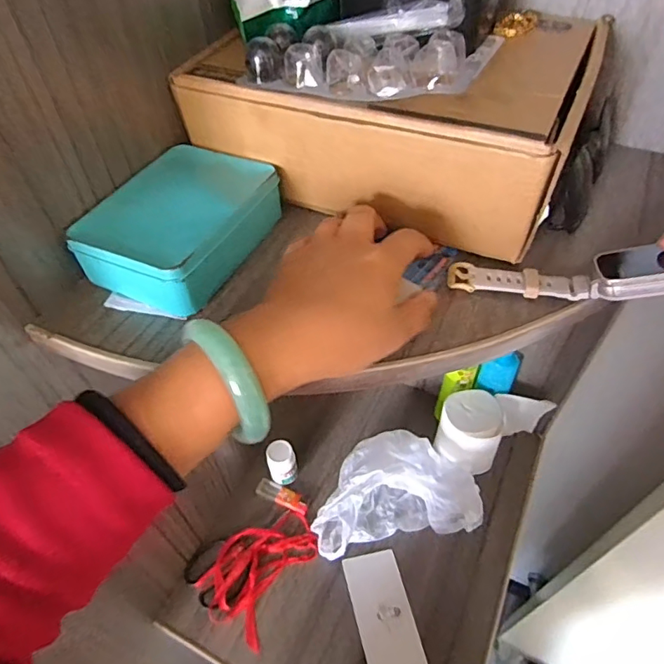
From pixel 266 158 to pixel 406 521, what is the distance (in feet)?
1.668

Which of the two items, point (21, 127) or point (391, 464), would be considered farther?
point (391, 464)

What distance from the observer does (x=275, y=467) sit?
0.707 meters

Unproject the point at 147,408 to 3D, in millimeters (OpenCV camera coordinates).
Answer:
(-78, 32, 212)

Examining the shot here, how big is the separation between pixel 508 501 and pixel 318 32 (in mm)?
631

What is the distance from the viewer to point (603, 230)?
363mm

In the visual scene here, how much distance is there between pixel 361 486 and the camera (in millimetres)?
628

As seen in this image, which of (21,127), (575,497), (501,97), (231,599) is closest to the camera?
(21,127)

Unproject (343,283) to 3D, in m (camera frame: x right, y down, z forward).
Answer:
(0.006, -0.025, 0.258)

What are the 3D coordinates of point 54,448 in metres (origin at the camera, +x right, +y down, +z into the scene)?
(-0.109, 0.046, 0.198)

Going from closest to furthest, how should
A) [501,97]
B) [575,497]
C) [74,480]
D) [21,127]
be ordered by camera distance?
[74,480] → [21,127] → [501,97] → [575,497]

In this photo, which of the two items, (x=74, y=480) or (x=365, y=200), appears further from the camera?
(x=365, y=200)

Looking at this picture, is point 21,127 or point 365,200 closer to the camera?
point 21,127

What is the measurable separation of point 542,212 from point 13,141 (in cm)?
30.2

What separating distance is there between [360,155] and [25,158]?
19.4 cm

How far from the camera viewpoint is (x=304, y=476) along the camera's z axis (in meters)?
0.749

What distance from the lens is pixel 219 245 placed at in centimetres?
31.3

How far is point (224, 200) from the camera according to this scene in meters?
0.331

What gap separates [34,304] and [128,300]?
57 millimetres

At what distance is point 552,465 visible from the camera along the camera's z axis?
40.79 inches

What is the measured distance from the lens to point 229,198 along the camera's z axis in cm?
33.2

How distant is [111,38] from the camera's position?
306 millimetres

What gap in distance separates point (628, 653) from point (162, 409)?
118.2 centimetres
